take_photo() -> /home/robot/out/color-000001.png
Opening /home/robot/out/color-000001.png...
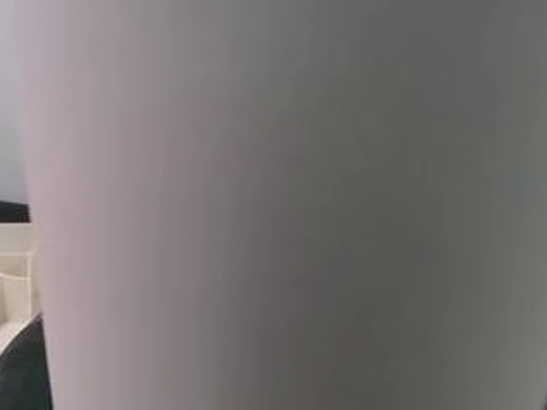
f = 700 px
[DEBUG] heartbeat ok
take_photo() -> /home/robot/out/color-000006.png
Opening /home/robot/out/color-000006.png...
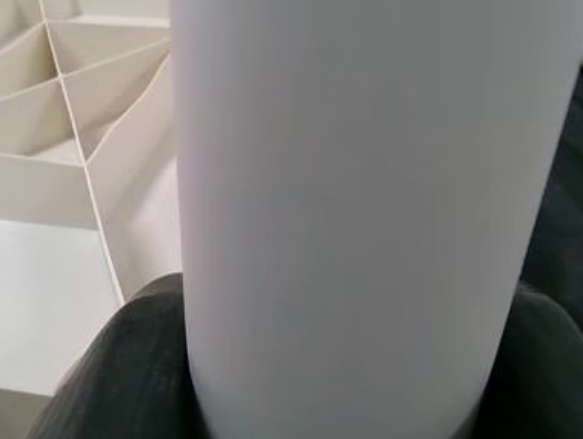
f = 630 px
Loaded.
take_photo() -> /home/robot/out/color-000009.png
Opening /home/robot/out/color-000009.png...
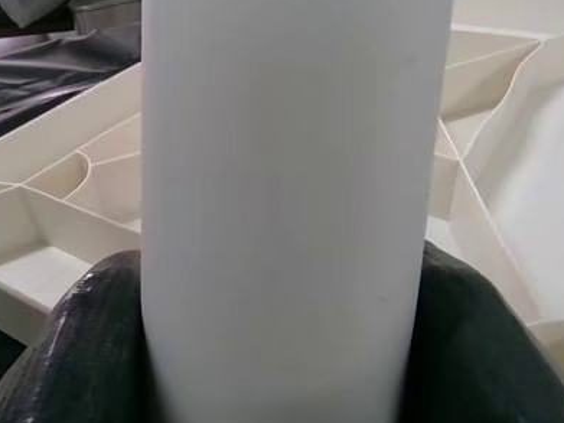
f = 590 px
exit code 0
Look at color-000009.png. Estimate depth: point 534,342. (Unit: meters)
Depth: 0.064 m.
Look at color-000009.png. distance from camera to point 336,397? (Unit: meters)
Approximately 0.064 m.
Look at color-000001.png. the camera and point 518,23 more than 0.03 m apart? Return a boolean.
true
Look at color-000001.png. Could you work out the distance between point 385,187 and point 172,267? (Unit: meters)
It comes to 0.017 m.
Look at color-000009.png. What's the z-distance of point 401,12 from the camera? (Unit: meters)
I'd estimate 0.061 m.
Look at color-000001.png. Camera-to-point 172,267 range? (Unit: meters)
0.052 m.
